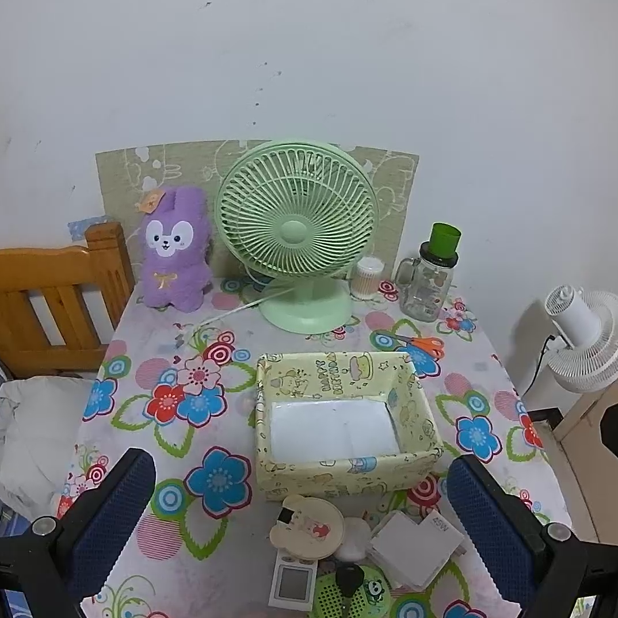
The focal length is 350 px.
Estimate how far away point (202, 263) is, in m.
0.607
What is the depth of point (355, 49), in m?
0.417
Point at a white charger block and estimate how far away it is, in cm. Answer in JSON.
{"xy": [411, 552], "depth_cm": 31.0}
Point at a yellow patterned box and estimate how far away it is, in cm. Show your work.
Position in the image: (379, 378)
Endpoints: (344, 352), (350, 494)
Size in pixels = sqrt((350 - 344)^2 + (494 - 352)^2) = 142 px
True size ≈ 17.5 cm
Depth = focal length * true size / size in pixels = 350 * 17.5 / 142 = 43.1 cm
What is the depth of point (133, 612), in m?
0.278
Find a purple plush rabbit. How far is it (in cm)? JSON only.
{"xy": [174, 271], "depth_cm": 58.0}
